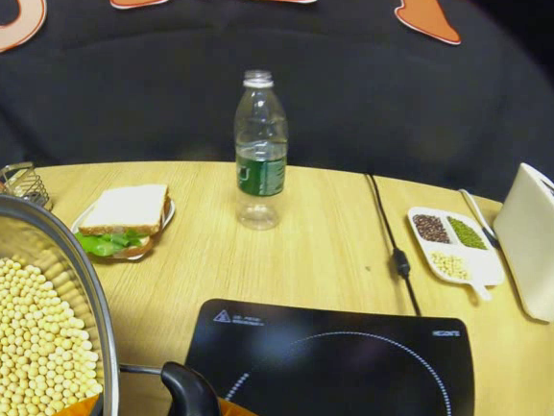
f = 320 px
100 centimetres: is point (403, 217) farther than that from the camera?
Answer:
Nope
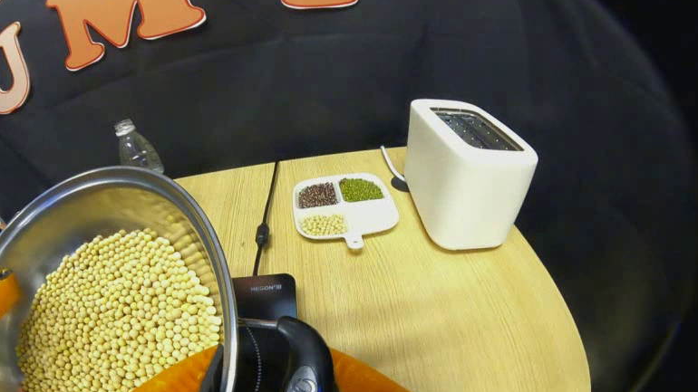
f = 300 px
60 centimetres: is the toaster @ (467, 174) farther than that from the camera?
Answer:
Nope
